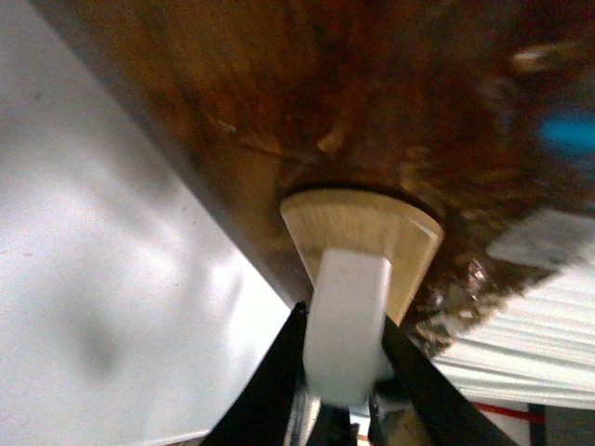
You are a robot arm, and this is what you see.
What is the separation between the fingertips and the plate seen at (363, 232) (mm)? 38 mm, roughly.
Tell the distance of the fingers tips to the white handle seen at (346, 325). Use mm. I'd put it at 29 mm.
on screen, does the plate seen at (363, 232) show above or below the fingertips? The plate seen at (363, 232) appears above the fingertips in the image.
